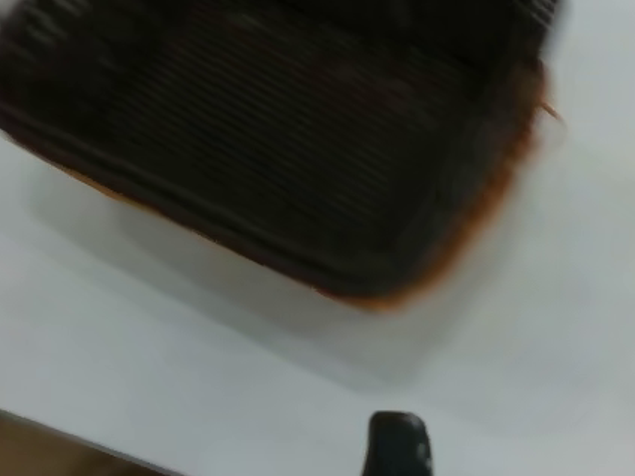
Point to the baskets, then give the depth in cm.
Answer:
(268, 101), 63.2 cm

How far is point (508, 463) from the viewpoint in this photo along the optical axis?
52.3cm

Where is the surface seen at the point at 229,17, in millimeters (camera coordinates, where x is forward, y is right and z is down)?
(666, -64, -162)

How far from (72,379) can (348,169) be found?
0.722ft

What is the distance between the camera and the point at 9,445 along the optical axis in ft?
4.71

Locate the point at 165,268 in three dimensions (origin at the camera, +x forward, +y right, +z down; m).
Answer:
(0.604, -0.101, 0.020)

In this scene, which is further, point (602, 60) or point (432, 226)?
point (602, 60)

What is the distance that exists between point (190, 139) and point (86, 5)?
0.11m

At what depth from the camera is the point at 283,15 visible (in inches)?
25.94

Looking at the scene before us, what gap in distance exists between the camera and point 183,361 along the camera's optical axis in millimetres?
570

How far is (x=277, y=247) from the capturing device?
1.550ft

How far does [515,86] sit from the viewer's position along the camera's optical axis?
465mm

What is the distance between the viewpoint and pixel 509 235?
0.60 m

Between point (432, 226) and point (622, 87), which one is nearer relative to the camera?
point (432, 226)

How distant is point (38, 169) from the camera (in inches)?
25.60

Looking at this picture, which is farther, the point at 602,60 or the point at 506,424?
the point at 602,60

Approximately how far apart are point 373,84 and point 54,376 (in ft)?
0.93

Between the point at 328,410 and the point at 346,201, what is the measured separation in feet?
0.44
